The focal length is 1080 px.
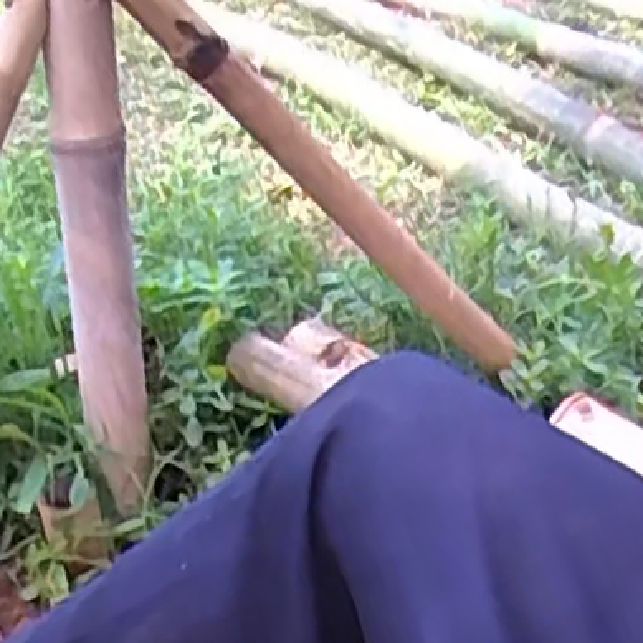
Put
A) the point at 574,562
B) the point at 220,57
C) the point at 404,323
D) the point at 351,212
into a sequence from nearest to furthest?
the point at 574,562 → the point at 220,57 → the point at 351,212 → the point at 404,323

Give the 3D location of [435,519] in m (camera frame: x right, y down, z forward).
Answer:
(0.052, 0.091, 0.496)

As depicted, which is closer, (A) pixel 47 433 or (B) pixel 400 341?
(A) pixel 47 433

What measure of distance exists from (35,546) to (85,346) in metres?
0.17

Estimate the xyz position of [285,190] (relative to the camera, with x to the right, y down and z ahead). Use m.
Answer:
(-0.050, -0.180, 1.488)

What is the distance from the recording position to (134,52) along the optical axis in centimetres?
191.6

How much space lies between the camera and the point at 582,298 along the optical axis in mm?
1151

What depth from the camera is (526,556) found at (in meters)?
0.48

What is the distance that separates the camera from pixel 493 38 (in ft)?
6.57

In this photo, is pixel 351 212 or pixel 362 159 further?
pixel 362 159

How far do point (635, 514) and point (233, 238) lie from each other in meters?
0.74

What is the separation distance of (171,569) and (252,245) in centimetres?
59.2

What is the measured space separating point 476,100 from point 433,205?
37.1 centimetres

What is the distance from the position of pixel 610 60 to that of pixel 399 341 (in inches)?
40.96

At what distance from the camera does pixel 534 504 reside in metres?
0.49

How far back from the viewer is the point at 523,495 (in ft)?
1.62

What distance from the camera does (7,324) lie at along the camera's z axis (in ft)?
3.26

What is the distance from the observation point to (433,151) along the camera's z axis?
159.9 cm

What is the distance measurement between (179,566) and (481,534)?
209mm

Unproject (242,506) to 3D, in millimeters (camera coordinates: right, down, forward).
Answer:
(-43, 101, 597)

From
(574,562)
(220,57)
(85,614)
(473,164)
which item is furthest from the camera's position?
(473,164)

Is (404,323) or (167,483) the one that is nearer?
(167,483)

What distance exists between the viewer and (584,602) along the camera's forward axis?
18.50 inches
